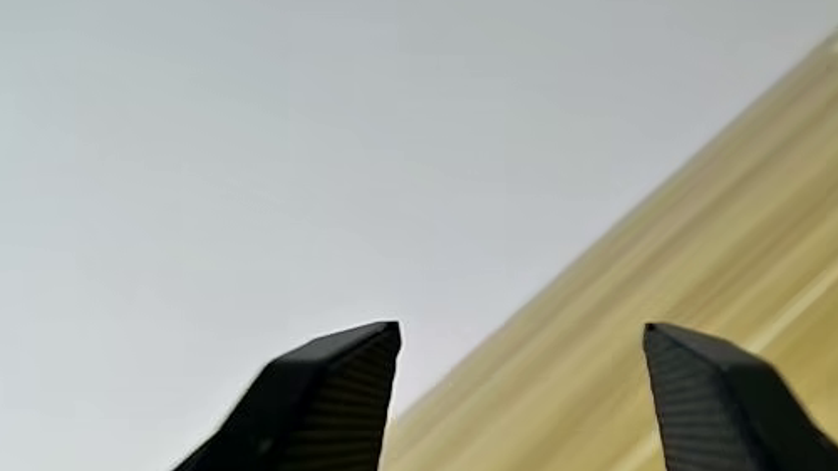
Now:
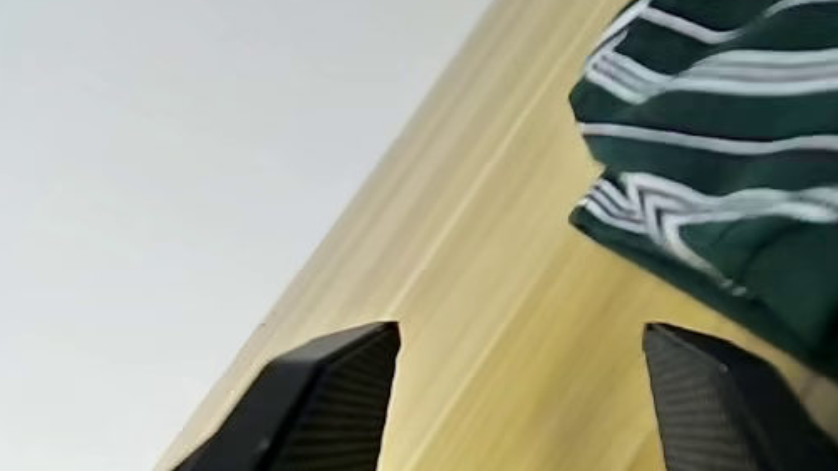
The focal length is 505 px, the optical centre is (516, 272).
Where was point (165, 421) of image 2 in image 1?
hidden
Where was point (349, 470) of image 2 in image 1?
on the gripper
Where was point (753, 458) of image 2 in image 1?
on the gripper
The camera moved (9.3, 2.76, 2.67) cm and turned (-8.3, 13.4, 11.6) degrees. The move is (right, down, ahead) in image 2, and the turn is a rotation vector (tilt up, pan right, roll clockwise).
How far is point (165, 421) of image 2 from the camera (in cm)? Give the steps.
In image 1: hidden, so can't triangulate
Depth by eye ≈ 48.2 cm
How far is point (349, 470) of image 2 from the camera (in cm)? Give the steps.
In image 1: it moves with the camera, so can't triangulate
Depth by eye ≈ 7.5 cm
